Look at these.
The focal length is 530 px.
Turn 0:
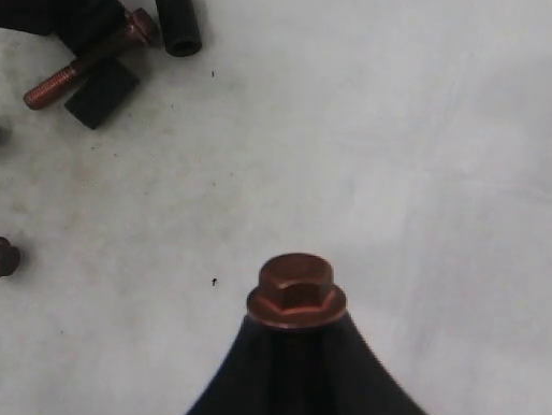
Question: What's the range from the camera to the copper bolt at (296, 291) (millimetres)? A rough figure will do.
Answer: roughly 99 millimeters

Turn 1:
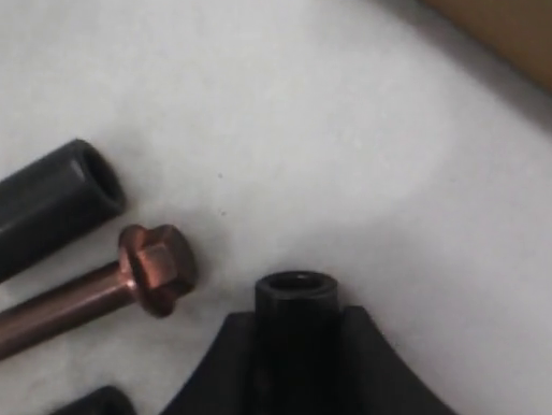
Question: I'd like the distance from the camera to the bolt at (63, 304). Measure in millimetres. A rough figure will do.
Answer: roughly 109 millimeters

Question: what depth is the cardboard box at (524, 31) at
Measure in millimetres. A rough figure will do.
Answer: roughly 92 millimeters

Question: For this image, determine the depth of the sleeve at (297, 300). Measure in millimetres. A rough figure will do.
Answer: roughly 100 millimeters

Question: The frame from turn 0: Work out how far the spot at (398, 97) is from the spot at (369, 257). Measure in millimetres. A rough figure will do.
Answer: roughly 76 millimeters

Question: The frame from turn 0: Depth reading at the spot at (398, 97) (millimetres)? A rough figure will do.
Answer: roughly 244 millimeters

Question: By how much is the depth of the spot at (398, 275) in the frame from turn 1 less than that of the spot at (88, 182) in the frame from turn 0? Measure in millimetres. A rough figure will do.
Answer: 130 millimeters

